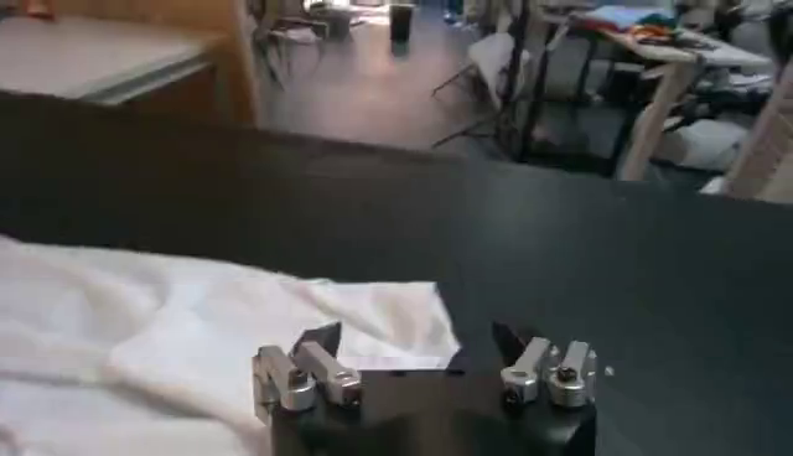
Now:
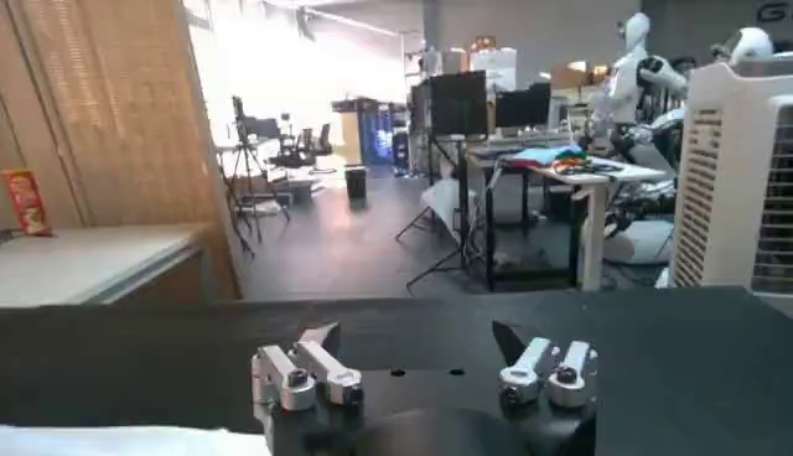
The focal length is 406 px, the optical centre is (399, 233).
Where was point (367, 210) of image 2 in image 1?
[408, 56]
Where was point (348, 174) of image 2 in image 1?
[394, 10]
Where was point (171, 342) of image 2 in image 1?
[160, 155]
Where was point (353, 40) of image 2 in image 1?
out of view
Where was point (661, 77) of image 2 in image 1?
out of view
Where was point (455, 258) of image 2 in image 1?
[490, 125]
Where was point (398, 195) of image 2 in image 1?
[444, 44]
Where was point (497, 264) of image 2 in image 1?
[534, 141]
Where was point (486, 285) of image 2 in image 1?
[516, 159]
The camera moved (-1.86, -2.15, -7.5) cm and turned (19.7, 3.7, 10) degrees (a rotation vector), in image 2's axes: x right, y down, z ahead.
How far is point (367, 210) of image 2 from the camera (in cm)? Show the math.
Match in image 1: (408, 56)
Lens distortion: small
Corrected for the turn = (408, 56) rotated by (-19.7, -3.7, -10) degrees = (365, 208)
Parallax in x = 365 − 367 = -2 px, too small to triangulate
Depth by eye ≈ 476.8 cm
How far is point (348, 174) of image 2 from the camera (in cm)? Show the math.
Match in image 1: (394, 10)
Lens distortion: small
Corrected for the turn = (394, 10) rotated by (-19.7, -3.7, -10) degrees = (346, 173)
Parallax in x = 346 − 348 = -2 px, too small to triangulate
Depth by eye ≈ 546.3 cm
